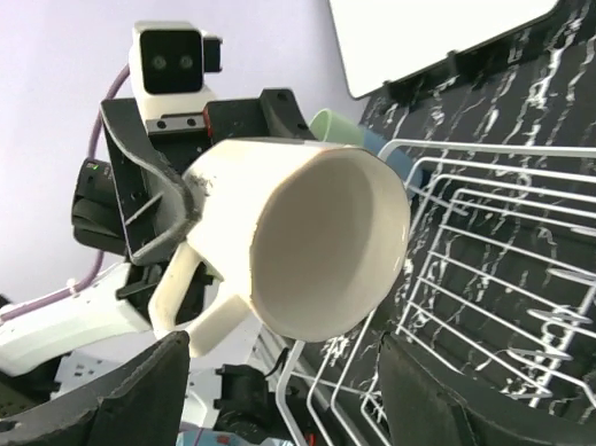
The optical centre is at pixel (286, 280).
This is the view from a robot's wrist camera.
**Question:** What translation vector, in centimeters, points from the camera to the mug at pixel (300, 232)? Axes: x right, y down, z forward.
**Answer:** (0.7, -2.2, 20.7)

